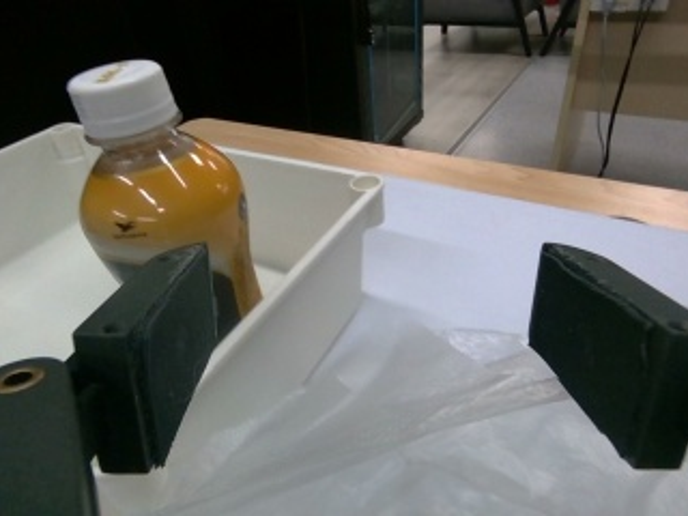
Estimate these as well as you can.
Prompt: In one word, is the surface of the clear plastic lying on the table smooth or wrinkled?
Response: Wrinkled

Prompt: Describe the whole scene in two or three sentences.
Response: A bottle of orange-brown liquid with a white cap stands in a white plastic tray on a table, with clear crinkled plastic lying beside the tray. Two dark gripper fingers reach into the view from the left and right. Behind the table there is a dark cabinet-like object, a floor and some furniture legs.

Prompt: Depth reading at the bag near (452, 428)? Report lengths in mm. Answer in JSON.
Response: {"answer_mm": 219}

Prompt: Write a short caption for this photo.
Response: Gripper near a bottled drink in a tray

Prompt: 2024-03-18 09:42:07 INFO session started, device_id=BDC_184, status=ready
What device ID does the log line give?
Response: BDC_184

